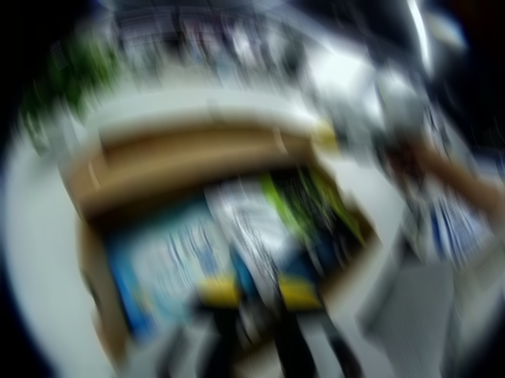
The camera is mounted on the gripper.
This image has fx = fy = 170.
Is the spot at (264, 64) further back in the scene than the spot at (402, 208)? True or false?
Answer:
true
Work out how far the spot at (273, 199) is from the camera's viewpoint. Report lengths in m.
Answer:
about 0.180 meters
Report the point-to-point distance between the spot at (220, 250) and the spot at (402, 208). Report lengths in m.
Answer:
about 0.698 meters
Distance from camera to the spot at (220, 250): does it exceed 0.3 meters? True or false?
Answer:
false
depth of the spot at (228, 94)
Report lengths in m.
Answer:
about 0.569 meters
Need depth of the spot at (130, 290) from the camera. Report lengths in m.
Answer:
about 0.100 meters
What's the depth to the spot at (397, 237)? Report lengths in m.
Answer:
about 0.349 meters
